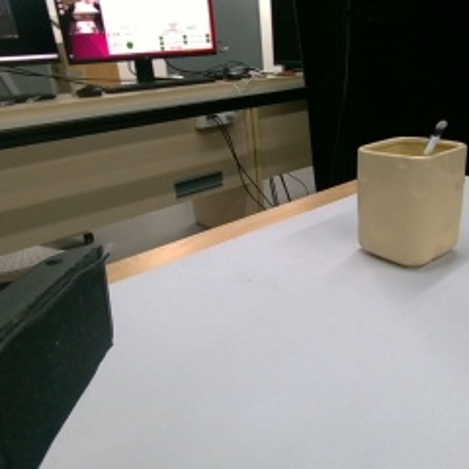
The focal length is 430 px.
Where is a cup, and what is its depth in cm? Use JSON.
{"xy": [411, 198], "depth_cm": 37.5}
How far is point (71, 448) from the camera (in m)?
0.242
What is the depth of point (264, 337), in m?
0.327
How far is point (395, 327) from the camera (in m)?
0.324
